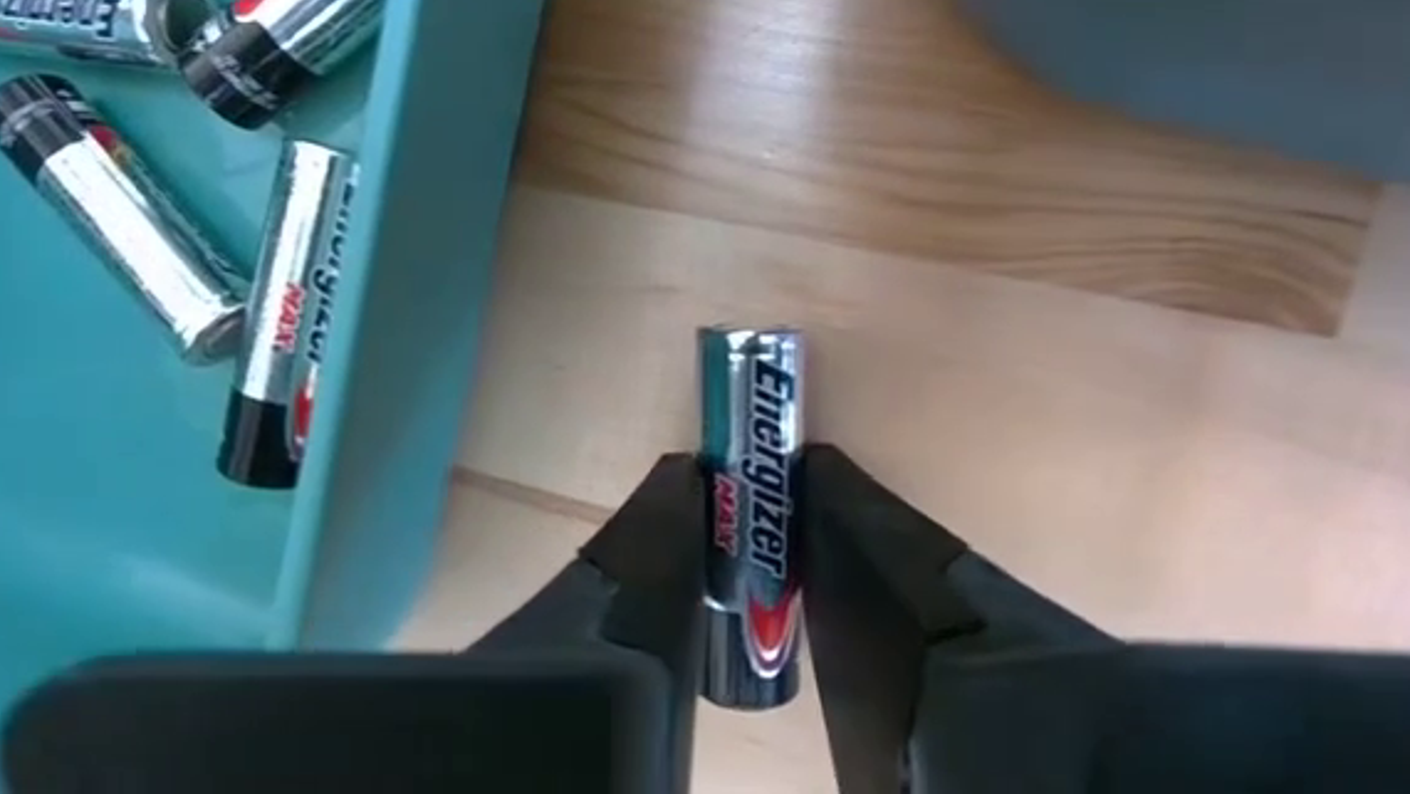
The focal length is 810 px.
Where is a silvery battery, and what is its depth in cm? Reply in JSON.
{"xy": [750, 510], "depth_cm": 9.5}
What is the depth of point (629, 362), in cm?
10.7
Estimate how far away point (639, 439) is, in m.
0.108
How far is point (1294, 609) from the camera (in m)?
0.093
